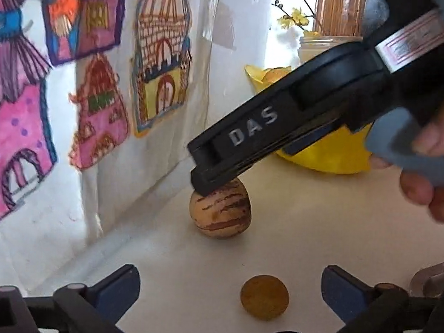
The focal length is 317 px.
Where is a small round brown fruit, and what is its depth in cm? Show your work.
Position in the image: (264, 297)
Opposite edges: (239, 297), (289, 297)
Apparent size = 289 - 239 = 50 px
True size ~ 2.9 cm
Distance = focal length * true size / apparent size = 317 * 2.9 / 50 = 18.4 cm
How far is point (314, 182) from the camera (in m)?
0.34
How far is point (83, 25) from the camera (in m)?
0.12
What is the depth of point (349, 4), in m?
0.38
